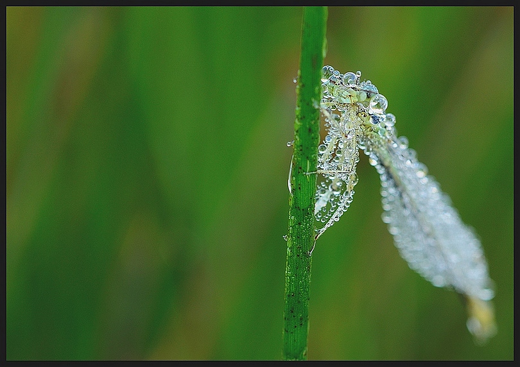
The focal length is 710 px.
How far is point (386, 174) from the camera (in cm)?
9.1
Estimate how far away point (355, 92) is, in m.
0.09
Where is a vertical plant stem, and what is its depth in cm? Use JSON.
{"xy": [303, 184], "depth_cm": 6.7}
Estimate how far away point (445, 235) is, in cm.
9.4
